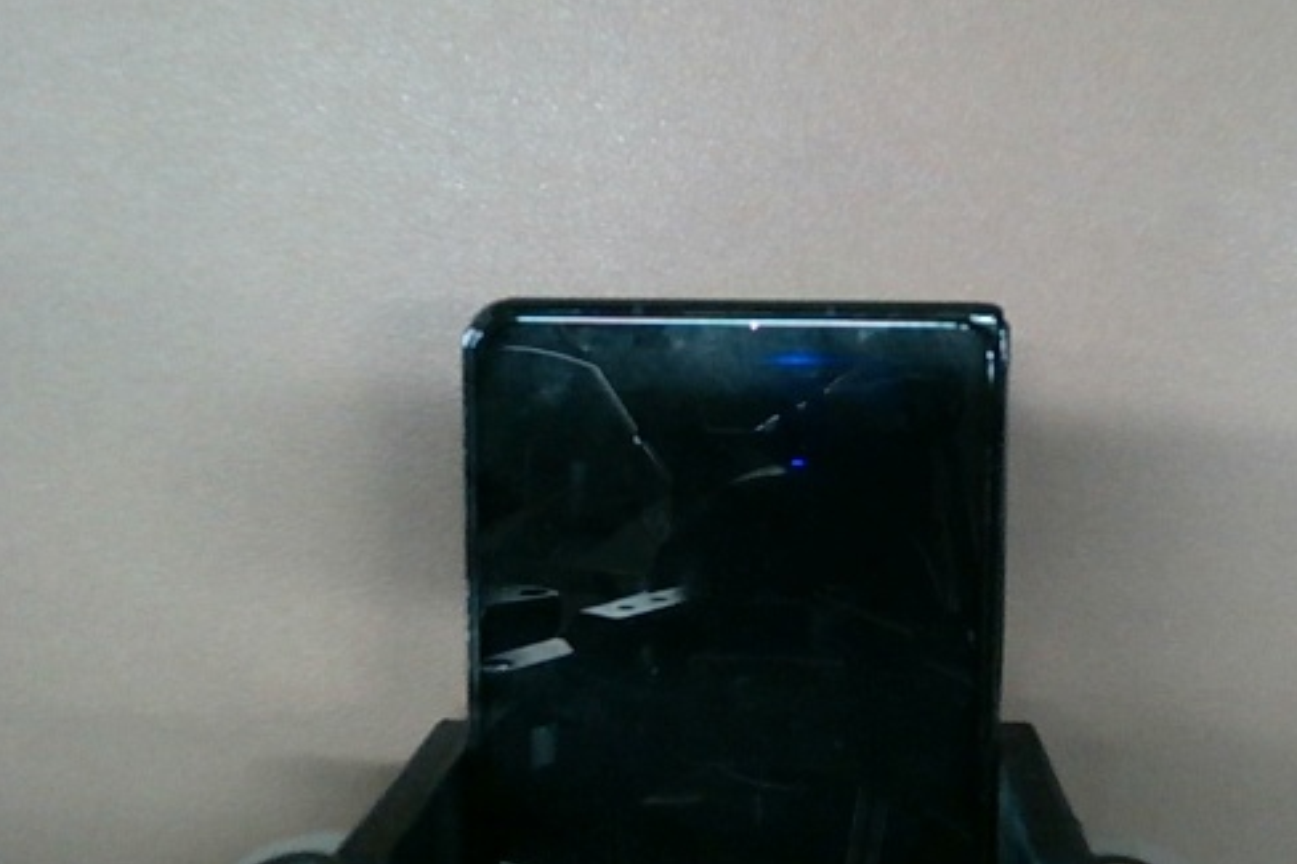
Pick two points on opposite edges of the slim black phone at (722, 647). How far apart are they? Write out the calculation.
Real size ≈ 6.8 cm
Opposite edges: (471, 647), (1000, 647)
Apparent size = 1000 - 471 = 529 px
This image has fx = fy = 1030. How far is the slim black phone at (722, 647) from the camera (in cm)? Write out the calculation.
Distance = focal length * real size / apparent size = 1030 * 6.8 / 529 = 13.2 cm
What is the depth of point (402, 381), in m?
0.151
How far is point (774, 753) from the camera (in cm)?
13.1
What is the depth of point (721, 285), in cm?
15.4
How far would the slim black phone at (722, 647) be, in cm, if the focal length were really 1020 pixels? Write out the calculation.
Distance = focal length * real size / apparent size = 1020 * 6.8 / 529 = 13.1 cm
